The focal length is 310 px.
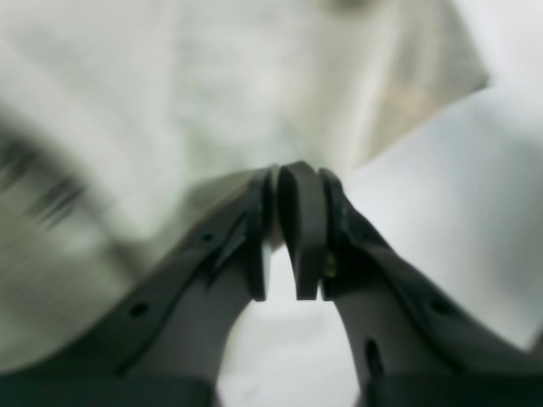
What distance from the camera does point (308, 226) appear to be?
8.5 cm

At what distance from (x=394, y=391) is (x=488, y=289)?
0.168 meters

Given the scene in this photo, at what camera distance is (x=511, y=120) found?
0.577ft

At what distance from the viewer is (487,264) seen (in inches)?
6.59

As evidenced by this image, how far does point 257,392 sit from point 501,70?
8.93 inches

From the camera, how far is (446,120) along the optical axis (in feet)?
0.561

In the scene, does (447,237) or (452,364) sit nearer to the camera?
(452,364)

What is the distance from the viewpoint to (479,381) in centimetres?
3.8

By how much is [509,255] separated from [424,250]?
56 mm

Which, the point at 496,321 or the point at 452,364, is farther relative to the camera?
the point at 496,321

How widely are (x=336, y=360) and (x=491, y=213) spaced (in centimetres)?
12.2

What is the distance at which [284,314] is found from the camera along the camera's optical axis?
0.487 feet

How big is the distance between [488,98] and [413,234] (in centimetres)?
9.6

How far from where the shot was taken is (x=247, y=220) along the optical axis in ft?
0.299

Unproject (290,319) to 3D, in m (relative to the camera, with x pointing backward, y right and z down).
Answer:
(-0.149, 0.010, 0.056)

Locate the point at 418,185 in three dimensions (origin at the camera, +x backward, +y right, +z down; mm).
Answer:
(-166, 82, -10)

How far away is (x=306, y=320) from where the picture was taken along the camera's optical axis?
0.150m

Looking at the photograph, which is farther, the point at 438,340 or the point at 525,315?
the point at 525,315

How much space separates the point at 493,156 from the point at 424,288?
154 mm

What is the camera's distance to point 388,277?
0.066 meters

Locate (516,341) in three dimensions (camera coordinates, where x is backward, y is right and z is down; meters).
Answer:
(-0.165, 0.141, 0.079)
